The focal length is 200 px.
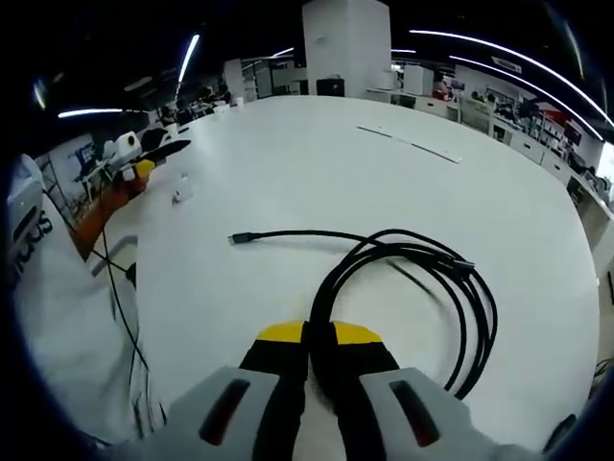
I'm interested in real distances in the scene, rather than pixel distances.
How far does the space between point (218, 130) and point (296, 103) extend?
559 mm

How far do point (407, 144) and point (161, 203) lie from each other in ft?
1.798

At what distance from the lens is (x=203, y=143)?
57.9cm

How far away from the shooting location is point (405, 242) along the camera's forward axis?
0.197 m

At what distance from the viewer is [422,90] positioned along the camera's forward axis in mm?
1734

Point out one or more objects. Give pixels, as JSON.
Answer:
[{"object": "cable", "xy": [403, 252]}]

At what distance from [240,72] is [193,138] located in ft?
22.120

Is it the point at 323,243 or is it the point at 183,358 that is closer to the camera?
the point at 183,358

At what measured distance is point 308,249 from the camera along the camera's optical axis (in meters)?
0.199

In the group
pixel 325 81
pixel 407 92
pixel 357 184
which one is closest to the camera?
pixel 357 184

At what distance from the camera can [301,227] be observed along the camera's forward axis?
0.223 meters

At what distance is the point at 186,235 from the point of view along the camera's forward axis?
22.7 centimetres

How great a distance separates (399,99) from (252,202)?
3.138m

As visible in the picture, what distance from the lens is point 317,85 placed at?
2507 millimetres

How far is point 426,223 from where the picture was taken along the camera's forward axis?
0.215 meters

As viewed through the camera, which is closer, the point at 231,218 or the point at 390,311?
the point at 390,311

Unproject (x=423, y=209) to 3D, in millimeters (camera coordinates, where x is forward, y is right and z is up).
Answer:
(233, 134, 32)

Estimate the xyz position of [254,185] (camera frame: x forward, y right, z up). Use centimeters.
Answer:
(29.9, -9.9, 7.6)
